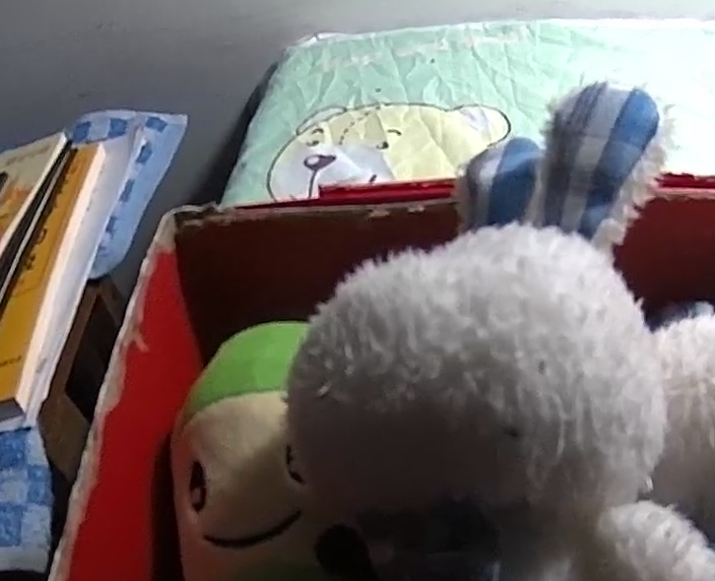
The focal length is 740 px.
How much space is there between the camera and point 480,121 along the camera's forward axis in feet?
1.564

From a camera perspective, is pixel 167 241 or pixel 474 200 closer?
pixel 474 200

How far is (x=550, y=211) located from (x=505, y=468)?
0.240 feet

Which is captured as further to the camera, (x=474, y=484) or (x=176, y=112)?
(x=176, y=112)

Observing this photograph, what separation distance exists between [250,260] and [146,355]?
0.048 meters

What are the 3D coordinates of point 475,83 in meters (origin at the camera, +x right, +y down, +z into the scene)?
(0.082, -0.153, 0.515)

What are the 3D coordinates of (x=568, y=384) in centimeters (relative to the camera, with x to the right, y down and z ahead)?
(3.3, 1.4, 11.2)

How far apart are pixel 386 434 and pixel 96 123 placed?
0.542 m

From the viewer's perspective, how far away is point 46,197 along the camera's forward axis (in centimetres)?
49.3

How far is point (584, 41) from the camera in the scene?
54.2 cm

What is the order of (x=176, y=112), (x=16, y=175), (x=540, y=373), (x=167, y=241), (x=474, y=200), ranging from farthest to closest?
(x=176, y=112)
(x=16, y=175)
(x=167, y=241)
(x=474, y=200)
(x=540, y=373)

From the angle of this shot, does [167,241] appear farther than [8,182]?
No

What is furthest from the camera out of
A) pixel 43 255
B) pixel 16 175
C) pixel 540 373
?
pixel 16 175

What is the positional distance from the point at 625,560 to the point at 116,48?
0.634 metres

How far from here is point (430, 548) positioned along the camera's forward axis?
12.7 cm

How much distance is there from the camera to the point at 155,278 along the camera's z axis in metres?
0.220

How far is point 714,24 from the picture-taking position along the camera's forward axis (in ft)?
1.793

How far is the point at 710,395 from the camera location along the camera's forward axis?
0.137 metres

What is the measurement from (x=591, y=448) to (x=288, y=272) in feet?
0.465

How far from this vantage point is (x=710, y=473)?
133 mm

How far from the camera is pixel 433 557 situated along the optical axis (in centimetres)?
12.7

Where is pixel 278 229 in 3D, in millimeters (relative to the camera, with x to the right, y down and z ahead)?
(-25, -19, 229)
